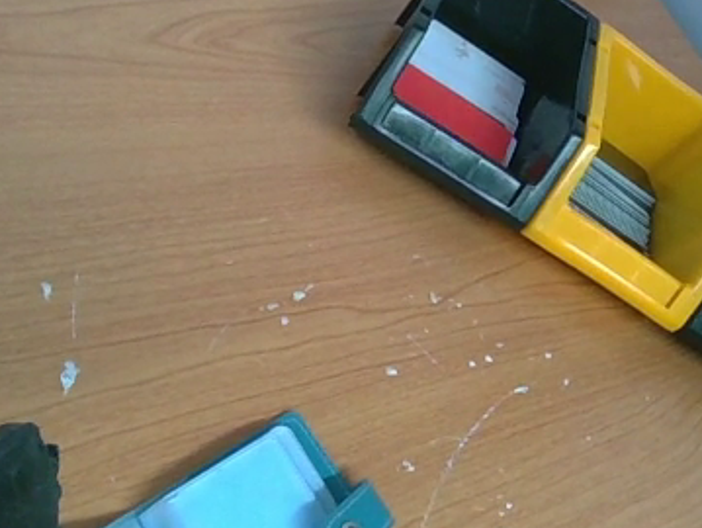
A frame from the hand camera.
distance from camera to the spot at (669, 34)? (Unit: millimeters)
757 mm
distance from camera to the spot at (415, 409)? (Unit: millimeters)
383 mm
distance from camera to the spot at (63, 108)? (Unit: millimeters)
373 mm
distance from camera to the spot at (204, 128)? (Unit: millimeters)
407 mm
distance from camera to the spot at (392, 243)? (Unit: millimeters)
431 mm
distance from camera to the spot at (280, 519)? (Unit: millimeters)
313 mm
